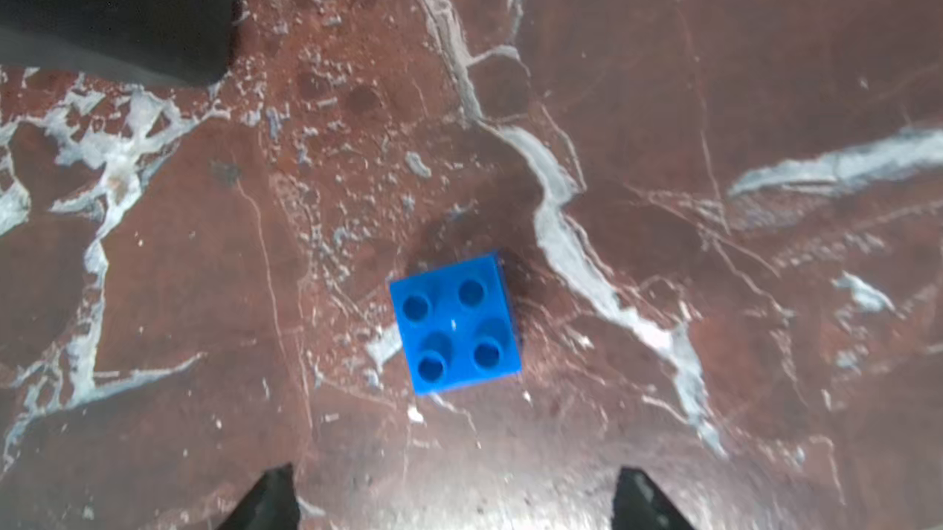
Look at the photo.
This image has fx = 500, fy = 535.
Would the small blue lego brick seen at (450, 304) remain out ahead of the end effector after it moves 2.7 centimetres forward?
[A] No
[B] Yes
B

